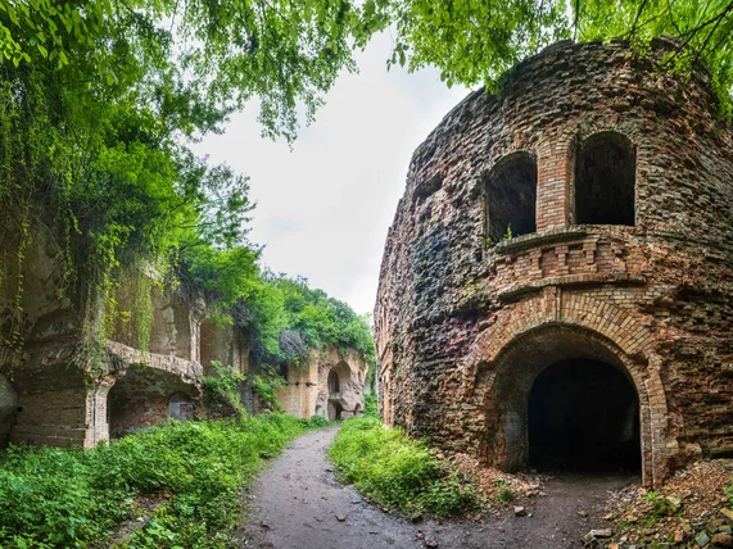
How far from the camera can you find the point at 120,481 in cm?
614

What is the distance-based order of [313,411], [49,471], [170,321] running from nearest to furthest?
[49,471], [170,321], [313,411]

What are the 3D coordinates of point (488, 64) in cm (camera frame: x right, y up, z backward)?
(182, 313, -652)

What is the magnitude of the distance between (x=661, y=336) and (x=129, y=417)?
44.7ft

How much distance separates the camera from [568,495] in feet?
22.1

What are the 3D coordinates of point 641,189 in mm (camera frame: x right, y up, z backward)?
(4479, 1391, -7169)

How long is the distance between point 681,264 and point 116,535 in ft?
27.6

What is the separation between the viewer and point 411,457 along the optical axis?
7767mm

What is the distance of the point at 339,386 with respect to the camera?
92.4 ft

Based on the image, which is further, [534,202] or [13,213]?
[534,202]

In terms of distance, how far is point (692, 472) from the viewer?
5.87 m

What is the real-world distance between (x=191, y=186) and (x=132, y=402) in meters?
7.29

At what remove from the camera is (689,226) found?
703cm

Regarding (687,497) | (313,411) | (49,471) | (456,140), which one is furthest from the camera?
(313,411)

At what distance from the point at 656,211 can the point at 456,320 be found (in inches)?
147

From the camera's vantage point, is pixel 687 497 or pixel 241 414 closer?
pixel 687 497

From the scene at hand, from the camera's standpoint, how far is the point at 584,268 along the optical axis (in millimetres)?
7008

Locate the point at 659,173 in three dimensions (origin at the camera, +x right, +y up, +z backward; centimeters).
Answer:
(477, 164, -717)

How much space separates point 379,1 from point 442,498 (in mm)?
6727

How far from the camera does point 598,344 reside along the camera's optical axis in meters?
6.88

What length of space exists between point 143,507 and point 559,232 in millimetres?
7396

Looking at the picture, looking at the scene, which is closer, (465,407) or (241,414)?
(465,407)

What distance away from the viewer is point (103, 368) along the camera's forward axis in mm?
9336
